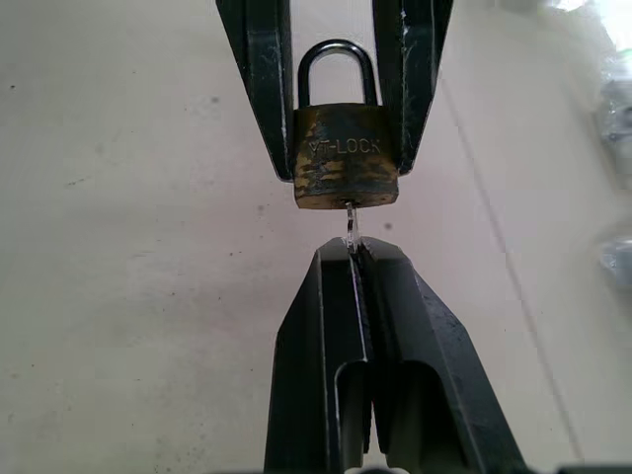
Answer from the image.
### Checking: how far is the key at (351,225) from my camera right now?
The depth is 4.1 in.

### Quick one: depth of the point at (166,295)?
6.3 in from the camera.

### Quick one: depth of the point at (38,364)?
Estimated at 5.2 in.

